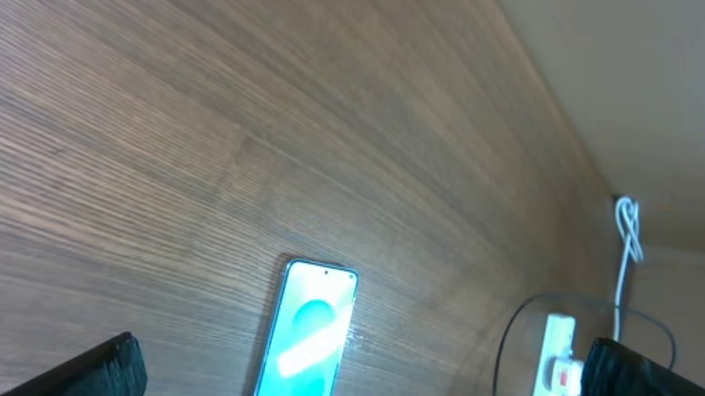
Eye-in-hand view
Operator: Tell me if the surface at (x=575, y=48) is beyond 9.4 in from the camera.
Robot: Yes
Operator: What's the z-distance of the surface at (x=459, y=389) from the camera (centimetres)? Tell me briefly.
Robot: The estimated depth of the surface at (x=459, y=389) from the camera is 49.1 cm.
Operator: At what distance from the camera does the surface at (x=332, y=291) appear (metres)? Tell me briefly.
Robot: Measured from the camera, the surface at (x=332, y=291) is 0.342 m away.
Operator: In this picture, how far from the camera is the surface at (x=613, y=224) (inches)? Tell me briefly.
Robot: In this image, the depth of the surface at (x=613, y=224) is roughly 32.3 in.
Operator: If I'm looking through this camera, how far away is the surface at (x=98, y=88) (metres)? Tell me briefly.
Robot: In this image, the depth of the surface at (x=98, y=88) is roughly 0.235 m.
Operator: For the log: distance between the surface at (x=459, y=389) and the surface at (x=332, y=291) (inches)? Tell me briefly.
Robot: Taking depth into account, the surface at (x=459, y=389) and the surface at (x=332, y=291) are 9.6 in apart.
